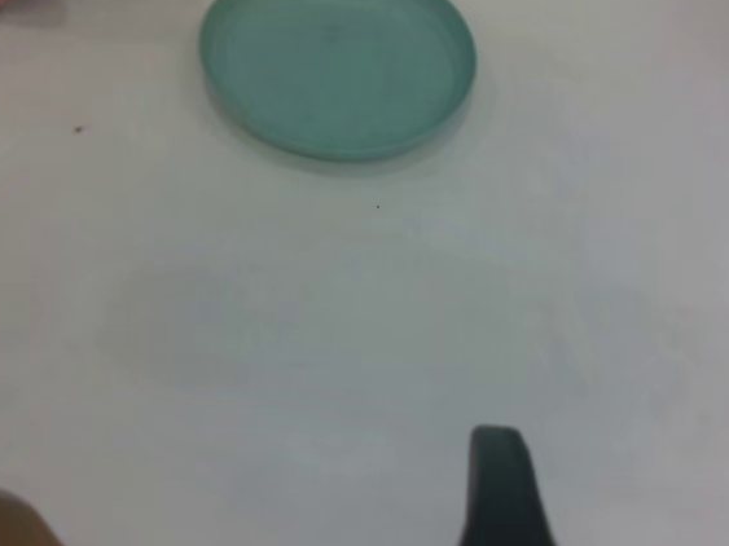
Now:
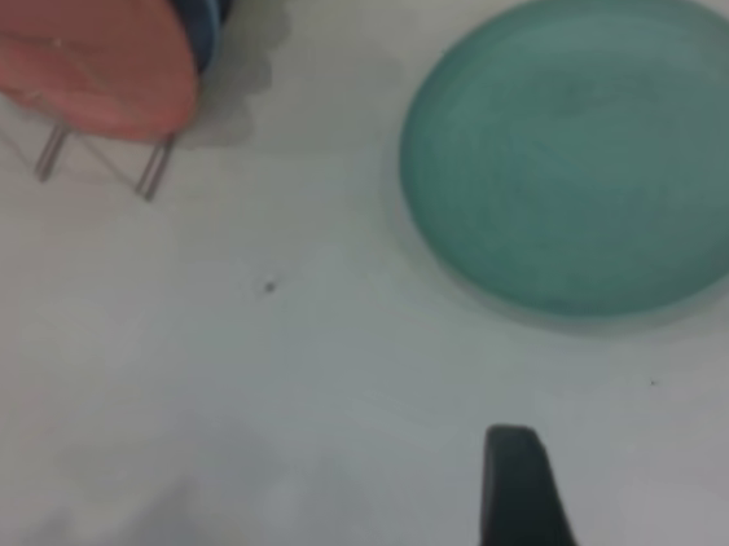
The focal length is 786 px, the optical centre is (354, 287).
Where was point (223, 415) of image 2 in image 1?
[33, 217]
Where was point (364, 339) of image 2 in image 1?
[162, 170]
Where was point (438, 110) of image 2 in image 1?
[228, 21]
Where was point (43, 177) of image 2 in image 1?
out of view
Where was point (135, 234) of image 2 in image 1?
out of view
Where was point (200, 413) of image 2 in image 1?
[10, 214]
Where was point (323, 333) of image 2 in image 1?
[126, 163]
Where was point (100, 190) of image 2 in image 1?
out of view
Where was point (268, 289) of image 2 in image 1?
[78, 130]
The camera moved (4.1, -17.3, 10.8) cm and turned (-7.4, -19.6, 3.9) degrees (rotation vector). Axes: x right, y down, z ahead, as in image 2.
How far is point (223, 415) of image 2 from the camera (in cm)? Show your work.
In image 1: (33, 217)
Lens distortion: small
Without the rotation = (33, 217) rotated by (7.4, 19.6, -3.9) degrees = (308, 133)
Parallax in y = 133 − 415 = -282 px
Pixels from centre = 133 − 287 = -154 px
Depth = (focal length × move down − pixels from centre × move ahead) / parallax = (786 × (-17.3) − (-154) × 10.8) / (-282) = (-13597.8 − (-1663.2)) / (-282) = -11934.6 / (-282) = 42.3 cm
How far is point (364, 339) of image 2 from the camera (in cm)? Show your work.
In image 1: (162, 170)
Lens distortion: small
Without the rotation = (162, 170) rotated by (7.4, 19.6, -3.9) degrees = (423, 71)
Parallax in y = 71 − 339 = -268 px
Pixels from centre = 71 − 287 = -216 px
Depth = (focal length × move down − pixels from centre × move ahead) / parallax = (786 × (-17.3) − (-216) × 10.8) / (-268) = (-13597.8 − (-2332.8)) / (-268) = -11265 / (-268) = 42.0 cm
